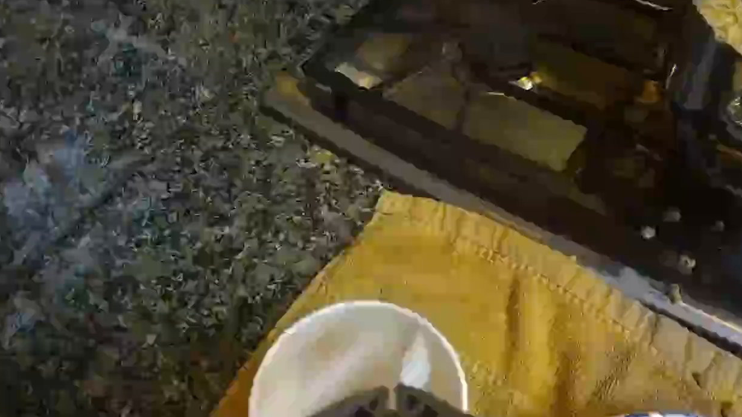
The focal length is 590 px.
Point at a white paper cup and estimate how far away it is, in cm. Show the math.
Pixel: (347, 349)
Edges: (252, 385), (451, 347)
Span in pixels = √((451 − 252)² + (385 − 347)²) = 203 px
Actual span ≈ 8.3 cm
Distance = focal length × actual span / span in pixels = 590 × 8.3 / 203 = 24.1 cm
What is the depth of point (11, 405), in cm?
36.1
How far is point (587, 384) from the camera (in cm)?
32.9
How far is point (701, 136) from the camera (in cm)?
35.7
